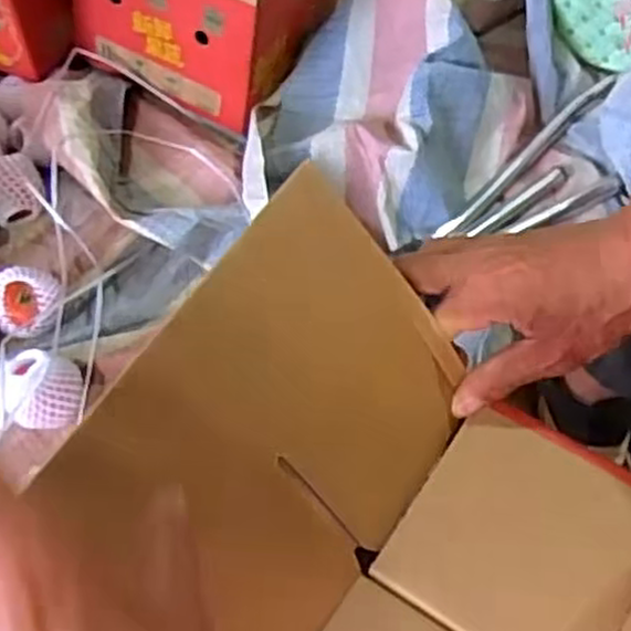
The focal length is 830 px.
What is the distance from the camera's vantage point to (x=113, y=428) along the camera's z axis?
33.5 cm

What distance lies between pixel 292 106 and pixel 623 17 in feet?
1.323

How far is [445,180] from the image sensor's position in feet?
3.104

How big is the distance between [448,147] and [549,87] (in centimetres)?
19.2

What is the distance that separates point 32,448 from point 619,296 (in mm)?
567

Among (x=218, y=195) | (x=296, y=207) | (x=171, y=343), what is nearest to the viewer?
(x=171, y=343)

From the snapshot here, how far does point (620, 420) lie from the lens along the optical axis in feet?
2.448

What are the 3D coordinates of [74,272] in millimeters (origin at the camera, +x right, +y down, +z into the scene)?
(-269, -48, 911)

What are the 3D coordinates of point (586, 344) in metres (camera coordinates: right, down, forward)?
(0.142, 0.015, 0.444)

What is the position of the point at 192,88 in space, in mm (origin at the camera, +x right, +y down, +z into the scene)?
(-151, -279, 1018)

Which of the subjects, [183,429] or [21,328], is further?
[21,328]

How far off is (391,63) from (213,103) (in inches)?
8.73

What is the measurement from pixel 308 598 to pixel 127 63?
0.814 metres

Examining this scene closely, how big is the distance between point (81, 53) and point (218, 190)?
26.5cm

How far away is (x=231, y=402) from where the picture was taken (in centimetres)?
38.1

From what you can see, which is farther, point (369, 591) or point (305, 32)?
point (305, 32)

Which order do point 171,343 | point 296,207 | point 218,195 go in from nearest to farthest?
point 171,343
point 296,207
point 218,195

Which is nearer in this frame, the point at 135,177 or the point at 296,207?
the point at 296,207

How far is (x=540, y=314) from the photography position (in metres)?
0.430

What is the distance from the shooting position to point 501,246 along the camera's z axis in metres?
0.455

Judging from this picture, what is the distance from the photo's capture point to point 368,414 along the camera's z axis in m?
0.439

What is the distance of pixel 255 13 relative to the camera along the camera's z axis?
35.94 inches

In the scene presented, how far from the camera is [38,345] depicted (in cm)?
84.5
